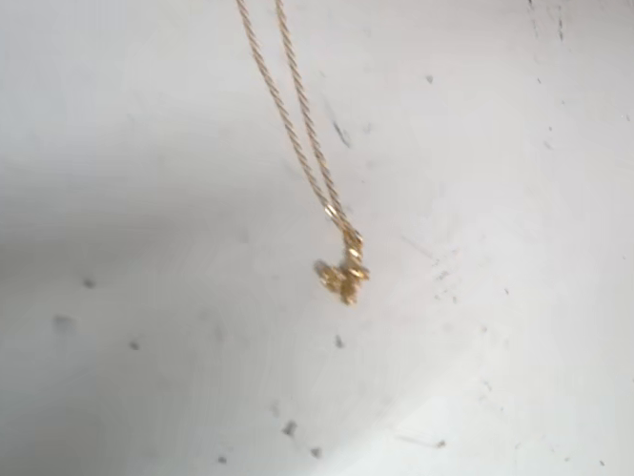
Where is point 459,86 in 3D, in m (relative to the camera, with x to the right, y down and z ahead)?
(0.054, -0.054, 0.234)

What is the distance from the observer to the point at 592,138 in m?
0.28

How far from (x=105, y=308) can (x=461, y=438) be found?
0.12 m

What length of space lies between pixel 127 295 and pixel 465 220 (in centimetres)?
11.6

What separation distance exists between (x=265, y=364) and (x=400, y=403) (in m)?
0.05

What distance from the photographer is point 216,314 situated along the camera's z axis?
0.564 ft

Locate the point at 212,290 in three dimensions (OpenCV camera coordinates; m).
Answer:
(-0.025, 0.011, 0.172)

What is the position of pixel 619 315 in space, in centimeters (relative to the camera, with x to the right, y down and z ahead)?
(13.1, 3.1, 26.5)

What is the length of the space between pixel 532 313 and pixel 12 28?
0.18 m

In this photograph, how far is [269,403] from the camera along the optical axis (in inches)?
6.92

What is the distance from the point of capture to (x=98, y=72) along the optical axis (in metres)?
0.17

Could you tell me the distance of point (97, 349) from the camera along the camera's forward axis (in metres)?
0.16

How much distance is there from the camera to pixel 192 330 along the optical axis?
168 millimetres

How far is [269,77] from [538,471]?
155mm

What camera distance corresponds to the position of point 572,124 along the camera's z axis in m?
0.27

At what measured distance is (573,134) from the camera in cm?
27.0

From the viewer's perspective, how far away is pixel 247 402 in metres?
0.17
